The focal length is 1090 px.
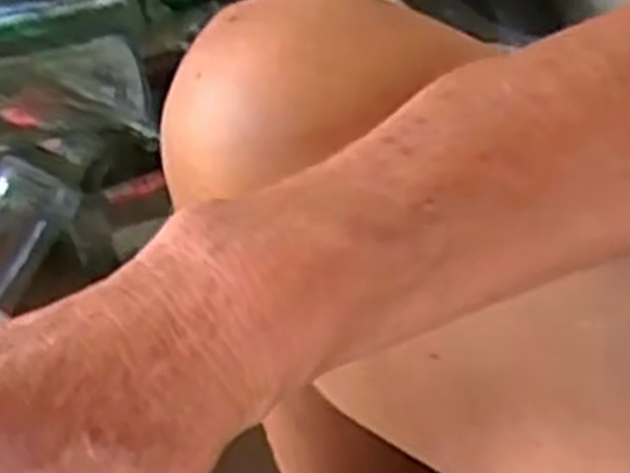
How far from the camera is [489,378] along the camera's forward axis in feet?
1.33

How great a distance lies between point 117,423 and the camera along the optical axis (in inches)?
10.87

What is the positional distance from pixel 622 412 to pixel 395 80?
14.7cm

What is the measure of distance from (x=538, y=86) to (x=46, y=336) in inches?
6.52

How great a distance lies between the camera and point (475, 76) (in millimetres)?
356

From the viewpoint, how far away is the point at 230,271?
0.984 feet

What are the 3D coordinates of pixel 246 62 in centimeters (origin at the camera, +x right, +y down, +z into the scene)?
(-2.4, -6.1, 38.5)

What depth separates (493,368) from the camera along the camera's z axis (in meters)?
0.40

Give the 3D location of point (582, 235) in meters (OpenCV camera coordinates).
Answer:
(0.083, 0.000, 0.335)

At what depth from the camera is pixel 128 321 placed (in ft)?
0.95

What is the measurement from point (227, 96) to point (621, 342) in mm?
165

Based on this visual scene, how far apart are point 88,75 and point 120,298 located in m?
0.65

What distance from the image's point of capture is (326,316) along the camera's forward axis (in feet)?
0.99

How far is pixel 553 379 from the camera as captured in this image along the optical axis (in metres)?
0.40

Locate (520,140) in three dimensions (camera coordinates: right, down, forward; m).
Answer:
(0.063, -0.030, 0.331)

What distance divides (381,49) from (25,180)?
54.2 cm

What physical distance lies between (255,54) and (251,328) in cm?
12.7

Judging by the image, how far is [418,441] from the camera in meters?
0.44
